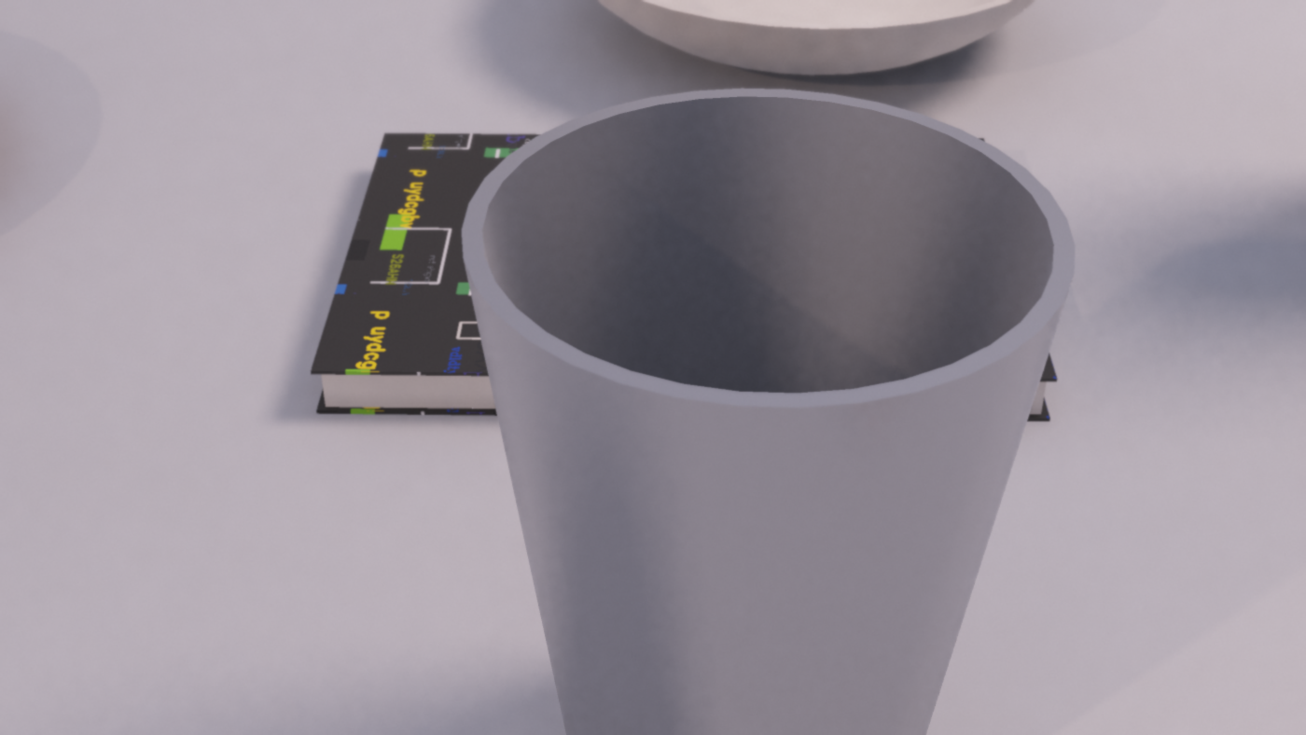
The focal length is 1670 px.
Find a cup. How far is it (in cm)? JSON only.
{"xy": [758, 496], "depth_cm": 21.9}
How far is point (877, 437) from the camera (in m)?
0.214
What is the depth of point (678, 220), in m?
0.286
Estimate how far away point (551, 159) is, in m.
0.265
